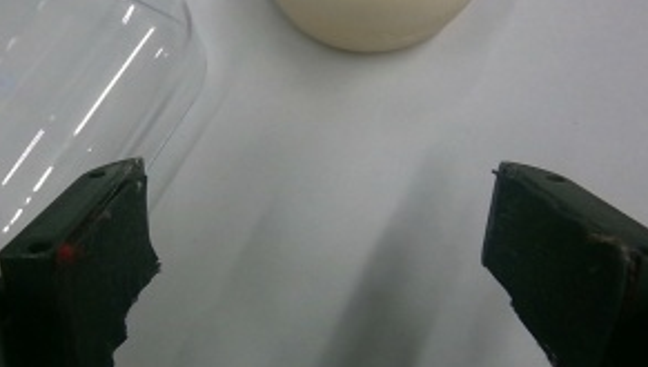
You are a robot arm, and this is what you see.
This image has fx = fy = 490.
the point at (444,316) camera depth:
0.131 m
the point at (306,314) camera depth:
0.130 m
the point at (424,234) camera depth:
0.137 m
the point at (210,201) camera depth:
0.138 m
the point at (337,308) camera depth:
0.131 m
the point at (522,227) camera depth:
0.090 m
